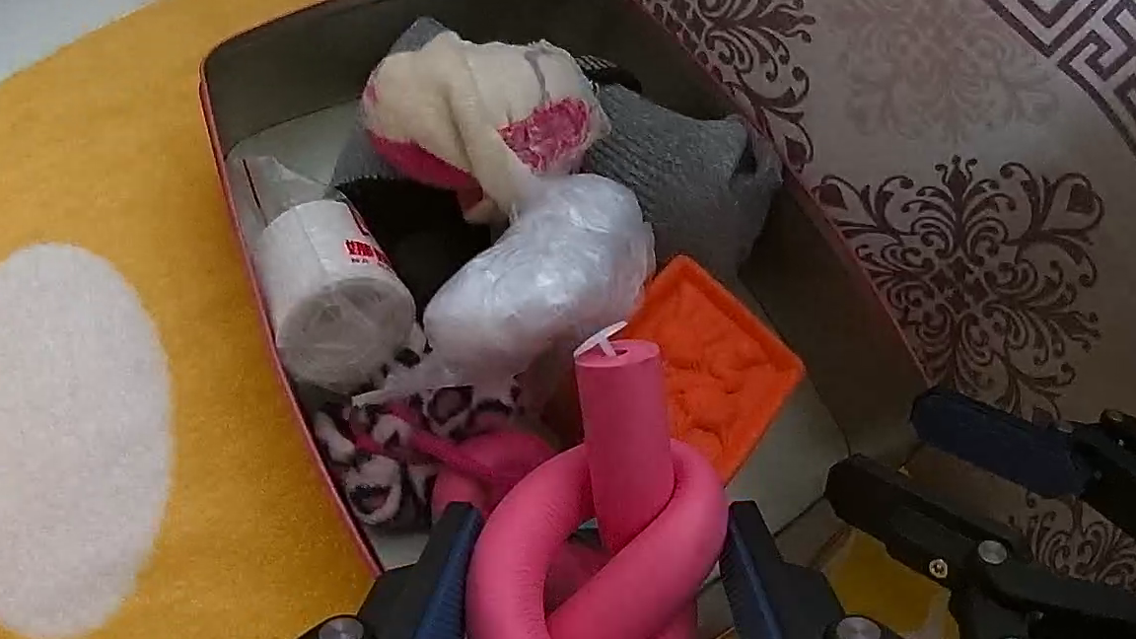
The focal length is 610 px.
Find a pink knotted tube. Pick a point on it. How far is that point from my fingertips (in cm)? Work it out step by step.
Where the fingertips would meet: at (601, 516), depth ≈ 13.1 cm
Pink knotted tube: at (579, 637), depth ≈ 9.7 cm
Forward = object depth - fingertip depth = 9.7 - 13.1 = -3.4 cm
Right of the fingertips ≈ -0.4 cm
Down from the fingertips ≈ 1.4 cm
Straight-line distance = sqrt(forward^2 + right^2 + down^2) = sqrt((-3.4)^2 + (-0.4)^2 + 1.4^2) = 3.7 cm
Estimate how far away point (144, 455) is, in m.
0.160
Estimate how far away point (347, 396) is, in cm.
15.9
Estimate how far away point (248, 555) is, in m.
0.160
